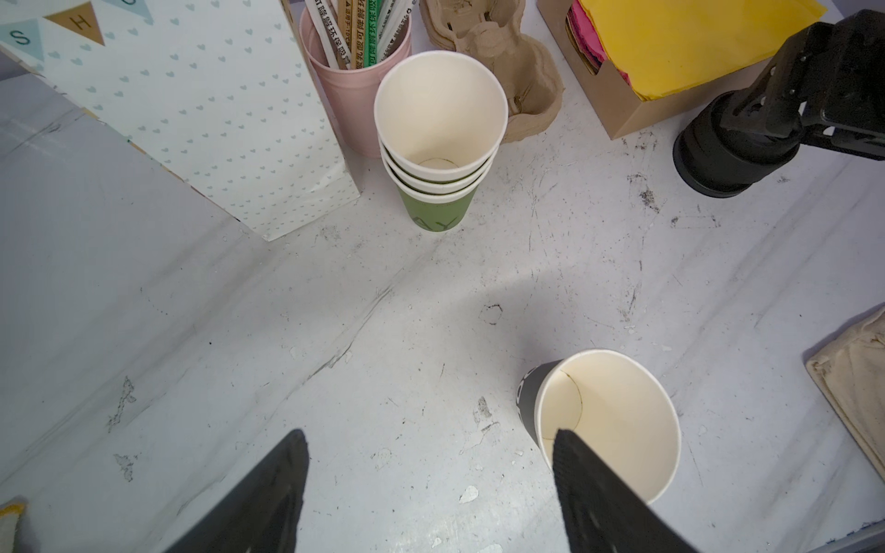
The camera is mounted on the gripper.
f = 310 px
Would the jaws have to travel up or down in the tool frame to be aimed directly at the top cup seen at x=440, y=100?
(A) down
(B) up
B
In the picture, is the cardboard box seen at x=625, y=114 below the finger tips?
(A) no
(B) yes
A
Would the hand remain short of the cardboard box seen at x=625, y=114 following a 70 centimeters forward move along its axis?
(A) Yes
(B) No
B
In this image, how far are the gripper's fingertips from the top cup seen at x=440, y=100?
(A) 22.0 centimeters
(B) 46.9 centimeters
A
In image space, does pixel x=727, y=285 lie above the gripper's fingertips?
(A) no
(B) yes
B
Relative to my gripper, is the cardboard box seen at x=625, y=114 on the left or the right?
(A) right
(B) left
A
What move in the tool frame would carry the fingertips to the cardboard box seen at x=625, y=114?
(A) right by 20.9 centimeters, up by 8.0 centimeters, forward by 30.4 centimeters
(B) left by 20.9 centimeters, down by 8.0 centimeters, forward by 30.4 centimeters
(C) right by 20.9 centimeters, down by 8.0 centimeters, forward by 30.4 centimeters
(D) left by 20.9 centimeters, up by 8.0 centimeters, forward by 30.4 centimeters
A
